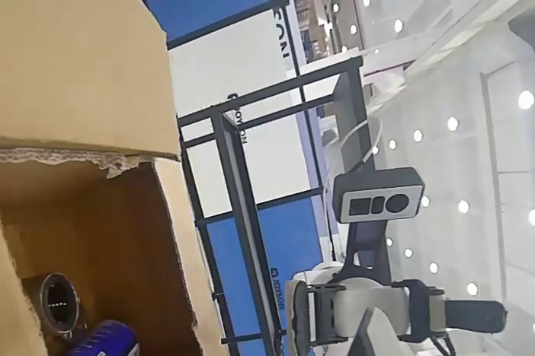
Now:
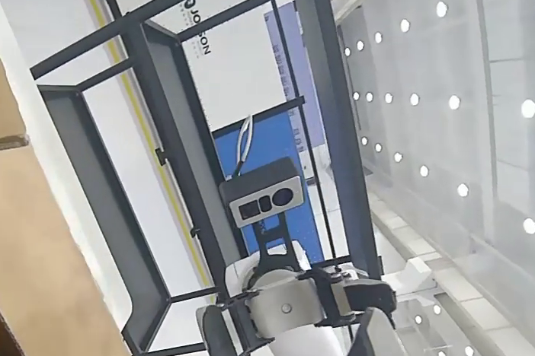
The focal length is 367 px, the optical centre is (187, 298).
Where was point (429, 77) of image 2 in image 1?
[439, 183]
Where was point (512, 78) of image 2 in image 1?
[520, 189]
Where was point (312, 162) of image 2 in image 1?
[332, 248]
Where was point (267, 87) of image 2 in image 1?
[296, 176]
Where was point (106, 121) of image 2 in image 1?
hidden
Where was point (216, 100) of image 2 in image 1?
hidden
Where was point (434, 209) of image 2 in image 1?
hidden
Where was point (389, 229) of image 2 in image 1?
hidden
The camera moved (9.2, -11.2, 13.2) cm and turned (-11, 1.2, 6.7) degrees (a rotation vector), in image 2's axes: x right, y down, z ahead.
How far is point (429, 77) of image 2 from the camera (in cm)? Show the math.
Same point in image 1: (439, 183)
Lens distortion: too large to triangulate
Depth by eye ~ 456.5 cm
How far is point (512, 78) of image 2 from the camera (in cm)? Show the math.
Same point in image 1: (520, 189)
Lens distortion: too large to triangulate
Depth by eye ~ 365.9 cm
